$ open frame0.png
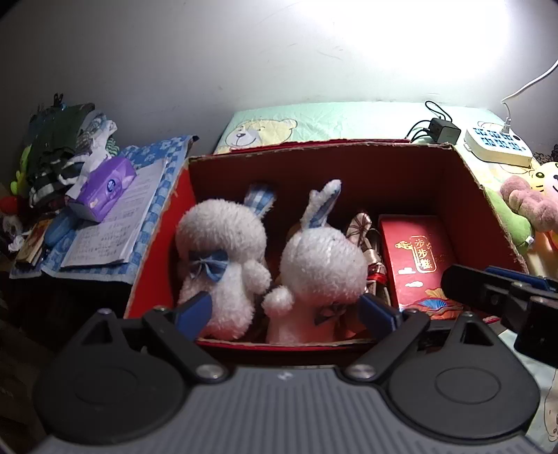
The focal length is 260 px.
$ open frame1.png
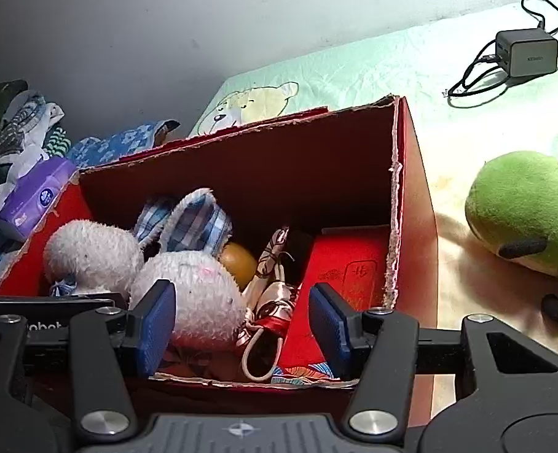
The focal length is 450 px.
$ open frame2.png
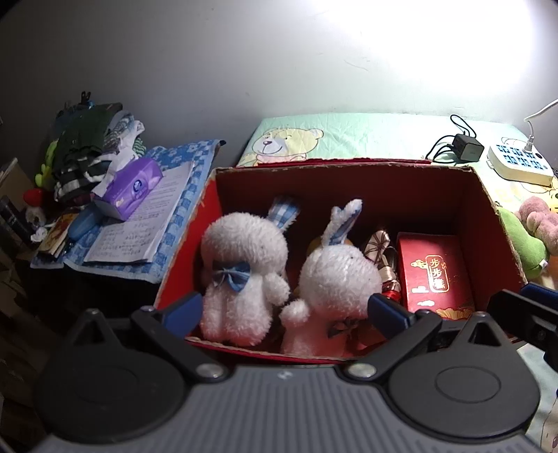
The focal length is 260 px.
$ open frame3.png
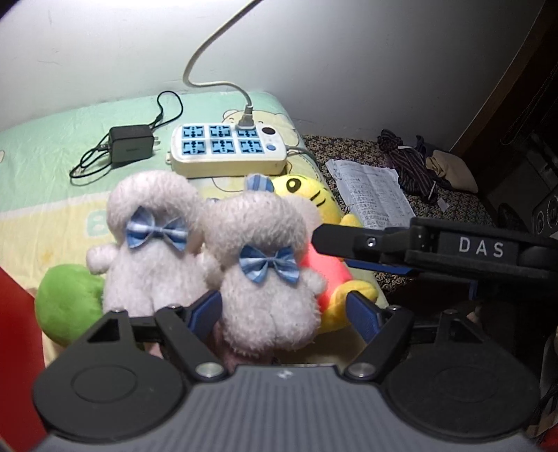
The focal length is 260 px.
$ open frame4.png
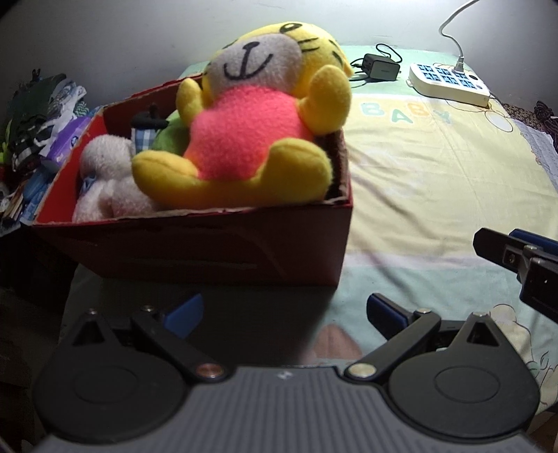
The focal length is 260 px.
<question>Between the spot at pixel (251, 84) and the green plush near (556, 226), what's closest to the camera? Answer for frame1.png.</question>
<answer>The green plush near (556, 226)</answer>
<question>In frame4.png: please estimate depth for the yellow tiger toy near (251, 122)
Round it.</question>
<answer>About 14 cm</answer>
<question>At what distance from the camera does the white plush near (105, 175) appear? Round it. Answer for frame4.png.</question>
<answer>About 21 cm</answer>
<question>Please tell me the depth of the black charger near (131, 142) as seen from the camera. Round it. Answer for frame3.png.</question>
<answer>About 29 cm</answer>
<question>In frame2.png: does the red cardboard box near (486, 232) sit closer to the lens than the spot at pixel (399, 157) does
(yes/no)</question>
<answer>Yes</answer>
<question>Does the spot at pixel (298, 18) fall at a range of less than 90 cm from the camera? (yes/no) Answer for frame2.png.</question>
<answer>Yes</answer>
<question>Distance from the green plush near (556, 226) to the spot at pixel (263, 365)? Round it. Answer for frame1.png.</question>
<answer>About 20 cm</answer>
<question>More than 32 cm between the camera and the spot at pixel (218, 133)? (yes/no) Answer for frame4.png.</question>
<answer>No</answer>
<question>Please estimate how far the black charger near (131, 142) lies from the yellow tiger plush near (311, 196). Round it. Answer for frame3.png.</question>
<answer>About 26 cm</answer>
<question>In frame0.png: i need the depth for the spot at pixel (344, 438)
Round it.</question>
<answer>About 4 cm</answer>
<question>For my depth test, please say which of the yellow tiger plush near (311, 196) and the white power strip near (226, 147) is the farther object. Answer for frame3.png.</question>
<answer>The white power strip</answer>
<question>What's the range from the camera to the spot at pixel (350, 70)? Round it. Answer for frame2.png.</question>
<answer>About 52 cm</answer>
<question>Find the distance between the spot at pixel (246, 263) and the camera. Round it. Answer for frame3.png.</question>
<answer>About 17 cm</answer>
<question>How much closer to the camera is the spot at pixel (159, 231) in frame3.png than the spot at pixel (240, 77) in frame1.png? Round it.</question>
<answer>59 cm</answer>
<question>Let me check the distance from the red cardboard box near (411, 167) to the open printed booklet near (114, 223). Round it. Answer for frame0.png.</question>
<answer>About 50 cm</answer>
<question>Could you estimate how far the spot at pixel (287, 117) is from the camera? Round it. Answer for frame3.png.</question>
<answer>About 49 cm</answer>
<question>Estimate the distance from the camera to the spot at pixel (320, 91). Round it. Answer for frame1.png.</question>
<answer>About 59 cm</answer>
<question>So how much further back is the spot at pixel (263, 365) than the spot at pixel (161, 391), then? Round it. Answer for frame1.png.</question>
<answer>About 9 cm</answer>
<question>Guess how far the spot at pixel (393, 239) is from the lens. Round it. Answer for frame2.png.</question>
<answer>About 30 cm</answer>
